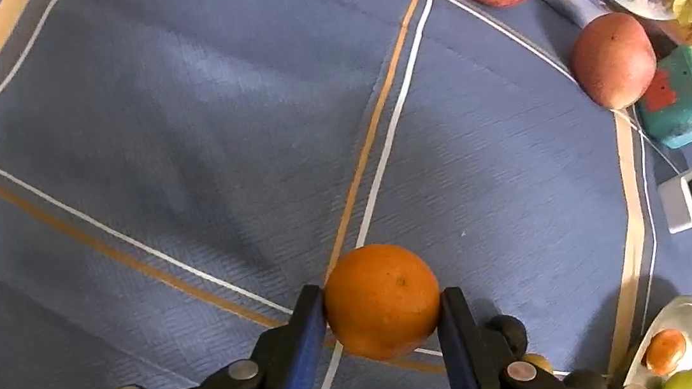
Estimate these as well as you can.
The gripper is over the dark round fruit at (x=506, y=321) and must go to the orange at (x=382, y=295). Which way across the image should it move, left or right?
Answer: Left
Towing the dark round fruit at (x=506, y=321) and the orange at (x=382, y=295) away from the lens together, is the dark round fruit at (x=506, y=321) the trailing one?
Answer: No
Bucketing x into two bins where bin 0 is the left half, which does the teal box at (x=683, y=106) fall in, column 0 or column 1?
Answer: Column 1
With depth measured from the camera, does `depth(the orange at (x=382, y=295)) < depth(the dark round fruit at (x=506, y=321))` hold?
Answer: Yes
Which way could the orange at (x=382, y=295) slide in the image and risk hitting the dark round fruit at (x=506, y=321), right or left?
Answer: Right
